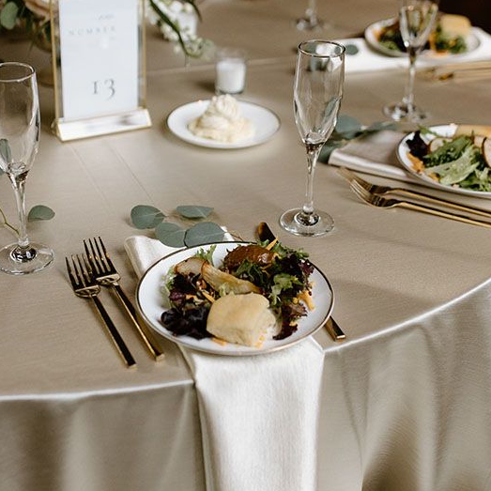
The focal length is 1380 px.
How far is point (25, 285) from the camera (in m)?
1.387
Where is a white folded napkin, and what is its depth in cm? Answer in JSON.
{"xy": [254, 459], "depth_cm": 129.3}
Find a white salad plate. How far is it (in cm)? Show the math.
Pixel: (161, 304)
Edges: (136, 293), (326, 319)
Apparent size = √((326 − 136)² + (319 − 293)²) = 192 px
True size ≈ 18.5 cm
Distance = focal length × true size / apparent size = 1380 × 18.5 / 192 = 133.0 cm
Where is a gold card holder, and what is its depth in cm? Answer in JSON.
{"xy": [99, 59], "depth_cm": 169.3}
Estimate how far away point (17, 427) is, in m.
1.251
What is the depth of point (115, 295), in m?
1.379
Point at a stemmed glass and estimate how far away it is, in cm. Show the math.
Pixel: (14, 153)
Edges: (8, 63), (23, 272)
Apparent size = √((23 − 8)² + (272 − 63)²) = 210 px
True size ≈ 21.0 cm
Distance = focal length × true size / apparent size = 1380 × 21.0 / 210 = 138.0 cm
